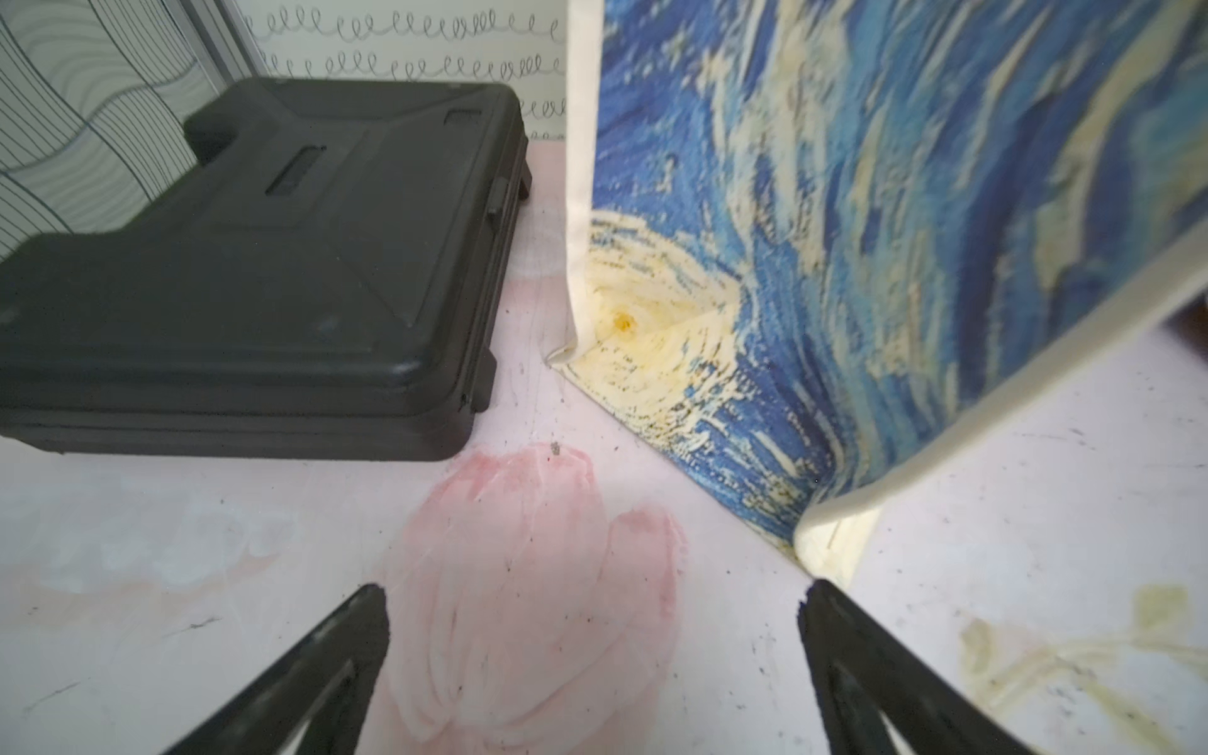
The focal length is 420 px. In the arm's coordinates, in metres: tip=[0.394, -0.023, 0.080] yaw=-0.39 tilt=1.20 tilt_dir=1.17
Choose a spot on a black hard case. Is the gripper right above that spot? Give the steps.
Black hard case: at (261, 262)
Where the gripper would land: (595, 663)
Error right in the image ≈ -0.128 m
Error up in the image ≈ 0.112 m
Image right, in the arm's axes = (cos(yaw), sin(yaw)) = (cos(-0.39), sin(-0.39)) = (0.925, -0.380)
Image up, in the arm's axes = (-sin(yaw), cos(yaw)) = (0.380, 0.925)
Move = error right × image right + error up × image up = -0.128 × (0.925, -0.380) + 0.112 × (0.380, 0.925) = (-0.076, 0.152) m
Goal = tip + move = (0.394, -0.023) + (-0.076, 0.152) = (0.318, 0.129) m
Distance to move = √((-0.076)² + 0.152²) = 0.170 m
Lined up (within 0.02 m)? 0.170 ≥ 0.02, so no
